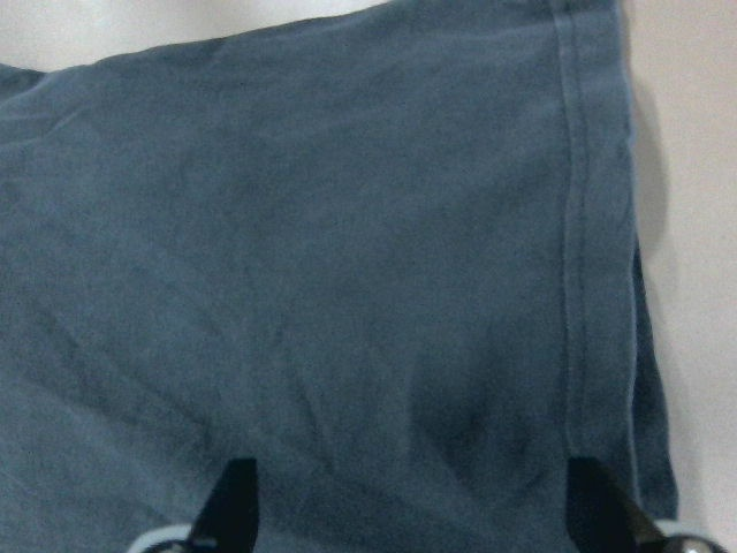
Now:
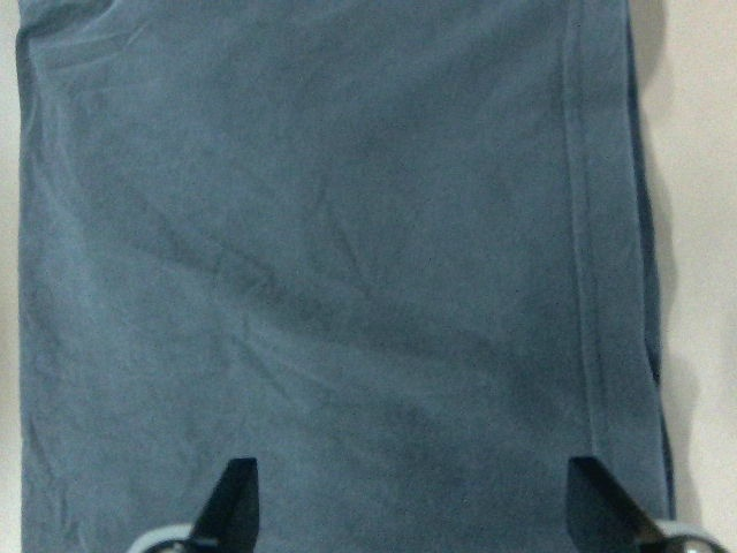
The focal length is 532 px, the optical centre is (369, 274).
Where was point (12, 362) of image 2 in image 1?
out of view
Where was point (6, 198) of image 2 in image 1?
out of view
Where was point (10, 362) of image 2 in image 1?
out of view
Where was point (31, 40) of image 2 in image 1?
out of view
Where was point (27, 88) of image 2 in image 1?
out of view
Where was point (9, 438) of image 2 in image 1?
out of view
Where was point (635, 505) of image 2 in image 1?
on the gripper
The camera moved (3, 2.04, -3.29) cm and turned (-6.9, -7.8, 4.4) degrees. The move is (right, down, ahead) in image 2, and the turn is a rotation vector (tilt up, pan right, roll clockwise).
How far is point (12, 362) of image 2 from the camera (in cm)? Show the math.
Same point in image 1: out of view, so can't triangulate
Depth by eye ≈ 34.8 cm
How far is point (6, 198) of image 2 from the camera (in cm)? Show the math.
Same point in image 1: out of view, so can't triangulate
Depth by eye ≈ 37.1 cm
